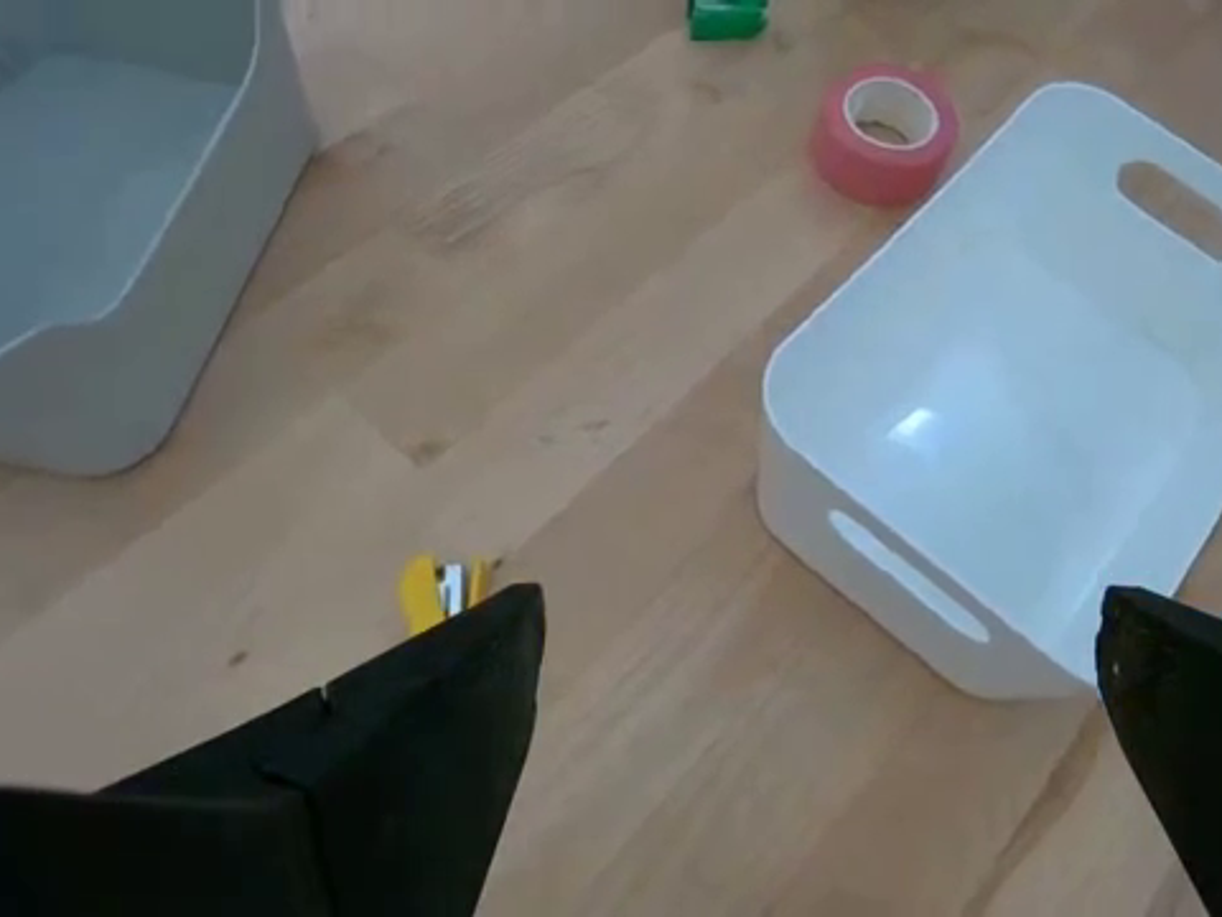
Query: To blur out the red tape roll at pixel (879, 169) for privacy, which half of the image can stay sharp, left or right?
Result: left
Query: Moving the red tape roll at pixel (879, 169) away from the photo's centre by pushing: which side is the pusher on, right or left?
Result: left
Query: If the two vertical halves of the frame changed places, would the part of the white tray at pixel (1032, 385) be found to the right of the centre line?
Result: no
